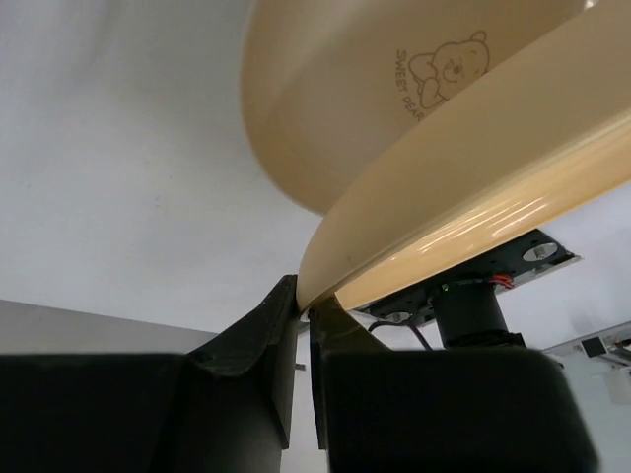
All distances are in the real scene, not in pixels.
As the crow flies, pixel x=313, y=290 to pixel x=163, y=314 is 13.4 in.
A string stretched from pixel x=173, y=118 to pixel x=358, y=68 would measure 3.8 in.
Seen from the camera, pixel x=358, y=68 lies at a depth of 7.0 in.
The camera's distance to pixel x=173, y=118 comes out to 7.7 in.
